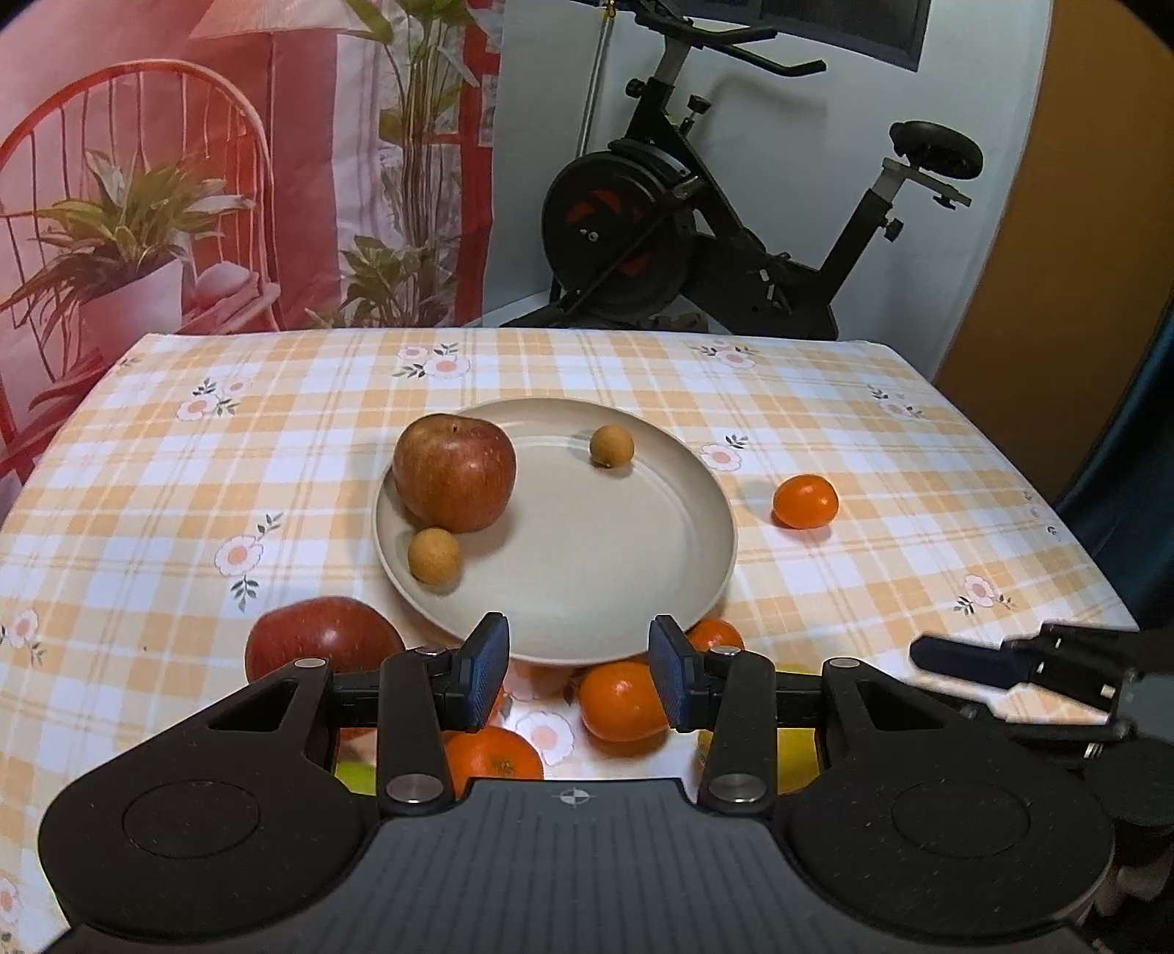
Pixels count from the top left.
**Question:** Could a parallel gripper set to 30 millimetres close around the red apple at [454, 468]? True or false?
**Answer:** False.

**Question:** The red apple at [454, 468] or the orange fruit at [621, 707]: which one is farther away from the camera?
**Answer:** The red apple, I'd say.

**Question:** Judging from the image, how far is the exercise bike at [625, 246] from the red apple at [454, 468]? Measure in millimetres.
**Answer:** Approximately 1225 millimetres.

